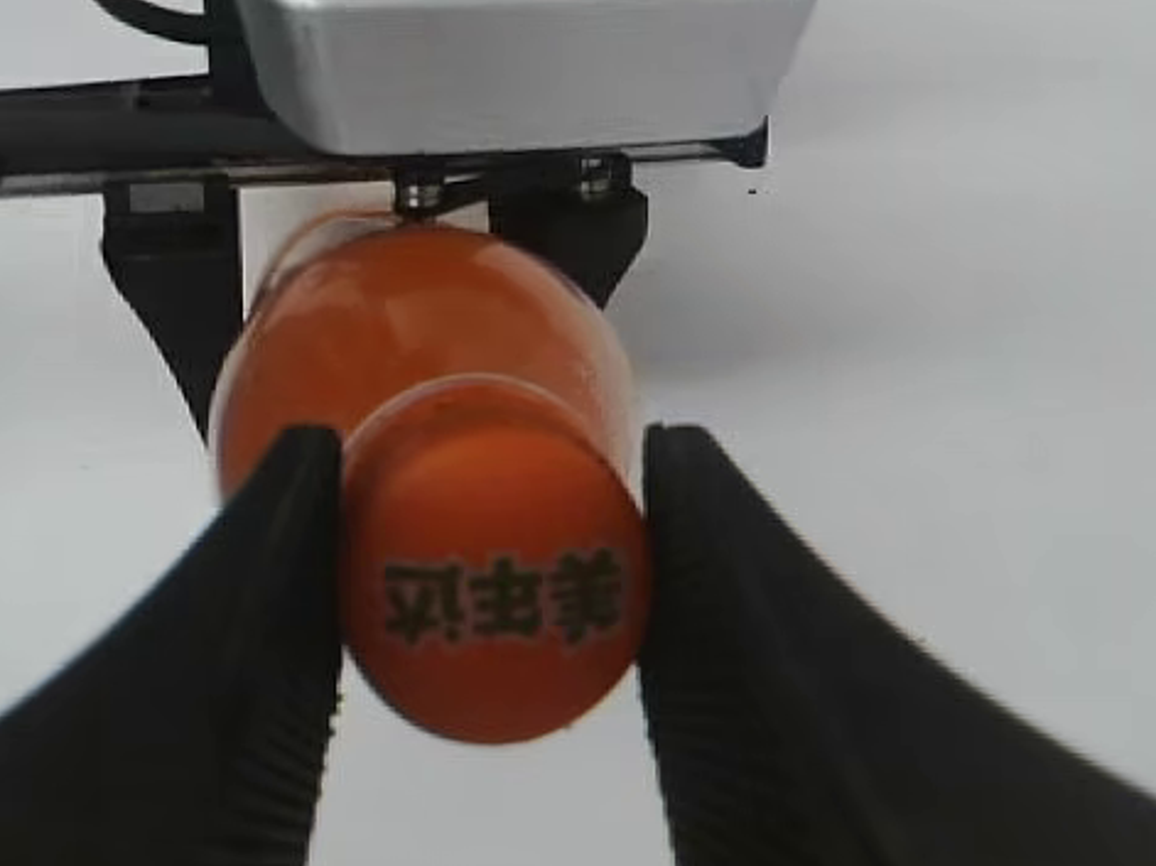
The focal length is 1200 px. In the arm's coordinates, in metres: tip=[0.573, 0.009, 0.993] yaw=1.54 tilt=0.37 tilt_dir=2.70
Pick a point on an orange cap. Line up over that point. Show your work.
Orange cap: pixel (492, 592)
Going straight down, the gripper lands at: (497, 521)
Error right in the picture ≈ -0.003 m
Error up in the picture ≈ -0.001 m
Picture right, in the arm's axes = (cos(yaw), sin(yaw)) = (cos(1.54), sin(1.54)) = (0.031, 1.000)
Picture up, in the arm's axes = (-sin(yaw), cos(yaw)) = (-1.000, 0.031)
Move = error right * picture right + error up * picture up = -0.003 * (0.031, 1.000) + (-0.001) * (-1.000, 0.031) = (0.001, -0.003) m
New position = tip + move = (0.573, 0.009) + (0.001, -0.003) = (0.574, 0.006) m
Distance to move = sqrt(0.001^2 + (-0.003)^2) = 0.003 m
Lined up before the move (within 0.02 m)? 0.003 < 0.02, so yes
